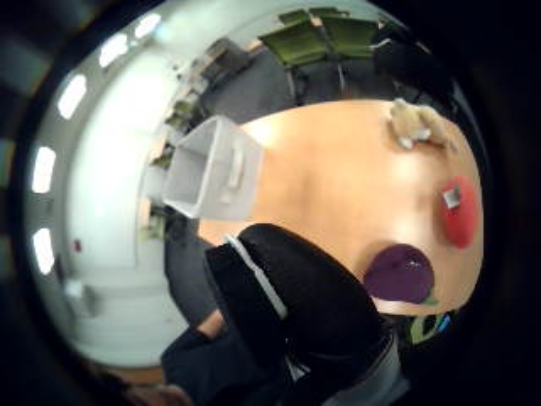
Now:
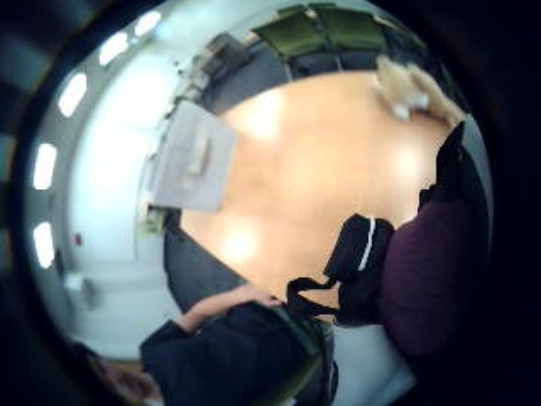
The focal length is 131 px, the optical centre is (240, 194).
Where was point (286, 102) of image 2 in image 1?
[308, 123]
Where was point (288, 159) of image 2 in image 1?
[313, 177]
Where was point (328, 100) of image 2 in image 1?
[346, 126]
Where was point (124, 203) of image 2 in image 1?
[123, 208]
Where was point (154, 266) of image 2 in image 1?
[155, 271]
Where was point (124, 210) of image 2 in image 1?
[123, 215]
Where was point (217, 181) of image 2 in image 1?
[247, 194]
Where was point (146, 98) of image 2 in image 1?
[145, 102]
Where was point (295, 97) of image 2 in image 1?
[316, 119]
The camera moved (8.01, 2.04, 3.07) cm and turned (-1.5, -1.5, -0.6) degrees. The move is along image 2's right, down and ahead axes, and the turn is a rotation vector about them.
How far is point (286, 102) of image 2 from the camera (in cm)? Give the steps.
In image 1: (308, 123)
Lens distortion: too large to triangulate
Estimated depth ≈ 24.7 cm
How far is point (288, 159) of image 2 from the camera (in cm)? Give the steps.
In image 1: (313, 177)
Lens distortion: too large to triangulate
Estimated depth ≈ 22.5 cm
